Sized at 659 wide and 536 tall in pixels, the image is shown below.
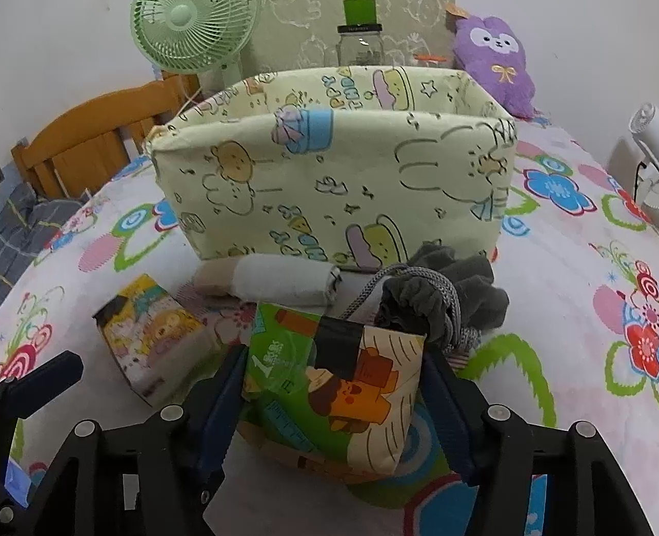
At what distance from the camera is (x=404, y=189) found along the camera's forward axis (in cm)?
14.3

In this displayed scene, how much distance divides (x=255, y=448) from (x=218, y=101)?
0.229m

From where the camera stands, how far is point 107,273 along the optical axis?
0.223m

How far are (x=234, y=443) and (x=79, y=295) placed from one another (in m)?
0.199

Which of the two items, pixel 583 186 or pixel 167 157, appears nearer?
pixel 167 157

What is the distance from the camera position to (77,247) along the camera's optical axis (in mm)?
264

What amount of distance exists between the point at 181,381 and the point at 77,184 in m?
1.066

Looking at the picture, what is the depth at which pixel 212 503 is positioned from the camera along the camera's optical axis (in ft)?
0.330

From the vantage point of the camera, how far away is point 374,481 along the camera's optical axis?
10.5 centimetres

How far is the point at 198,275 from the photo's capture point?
7.24 inches

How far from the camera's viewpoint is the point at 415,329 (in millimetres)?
124

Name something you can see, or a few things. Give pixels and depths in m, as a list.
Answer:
- pale green fabric storage bin (338, 175): 0.144 m
- floral sheet (594, 278): 0.160 m
- purple plush (497, 57): 0.376 m
- grey drawstring pouch (436, 300): 0.121 m
- wooden headboard (81, 144): 0.682 m
- green fan (194, 21): 0.317 m

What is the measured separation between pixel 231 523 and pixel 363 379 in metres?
0.086

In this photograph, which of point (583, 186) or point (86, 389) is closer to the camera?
point (86, 389)

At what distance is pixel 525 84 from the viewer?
38.2 cm

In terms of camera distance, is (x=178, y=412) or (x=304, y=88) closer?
(x=178, y=412)

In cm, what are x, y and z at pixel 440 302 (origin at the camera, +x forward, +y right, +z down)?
(12.0, 4.4, 1.4)

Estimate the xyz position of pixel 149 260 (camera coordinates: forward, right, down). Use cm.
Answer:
(22.8, -14.7, -0.7)
